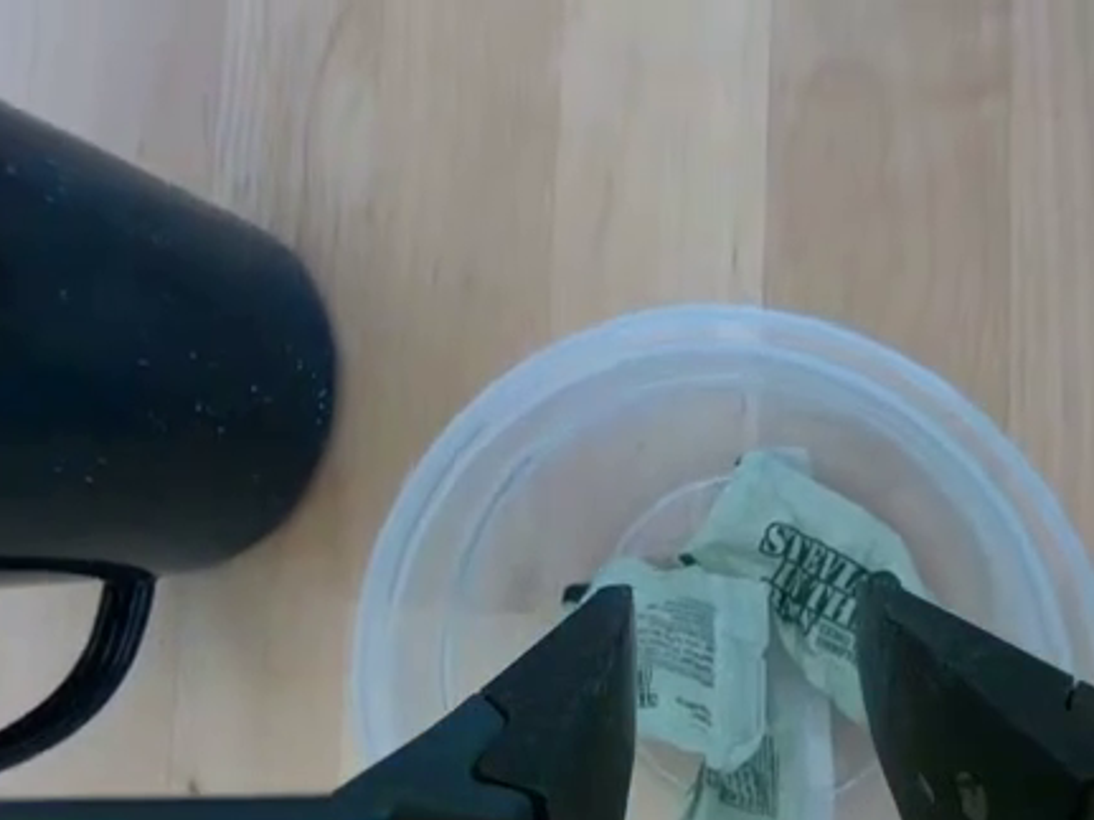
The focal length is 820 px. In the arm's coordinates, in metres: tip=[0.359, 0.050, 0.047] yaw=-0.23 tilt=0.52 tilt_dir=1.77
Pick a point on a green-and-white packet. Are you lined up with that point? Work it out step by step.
Green-and-white packet: at (790, 536)
Where the gripper would land: (773, 598)
Error right in the image ≈ 0.002 m
Error up in the image ≈ 0.012 m
Image right, in the arm's axes = (cos(yaw), sin(yaw)) = (cos(-0.23), sin(-0.23)) = (0.974, -0.228)
Image up, in the arm's axes = (-sin(yaw), cos(yaw)) = (0.228, 0.974)
Move = error right * image right + error up * image up = 0.002 * (0.974, -0.228) + 0.012 * (0.228, 0.974) = (0.005, 0.011) m
Goal = tip + move = (0.359, 0.050) + (0.005, 0.011) = (0.364, 0.061) m
Length of the move = sqrt(0.005^2 + 0.011^2) = 0.012 m
Lined up (within 0.02 m)? 0.012 < 0.02, so yes
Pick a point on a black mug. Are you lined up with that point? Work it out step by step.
Black mug: at (90, 346)
Where the gripper would land: (773, 598)
Error right in the image ≈ -0.103 m
Error up in the image ≈ 0.041 m
Image right, in the arm's axes = (cos(yaw), sin(yaw)) = (cos(-0.23), sin(-0.23)) = (0.974, -0.228)
Image up, in the arm's axes = (-sin(yaw), cos(yaw)) = (0.228, 0.974)
Move = error right * image right + error up * image up = -0.103 * (0.974, -0.228) + 0.041 * (0.228, 0.974) = (-0.091, 0.063) m
Goal = tip + move = (0.359, 0.050) + (-0.091, 0.063) = (0.268, 0.113) m
Length of the move = sqrt((-0.091)^2 + 0.063^2) = 0.111 m
Lined up (within 0.02 m)? 0.111 >= 0.02, so no
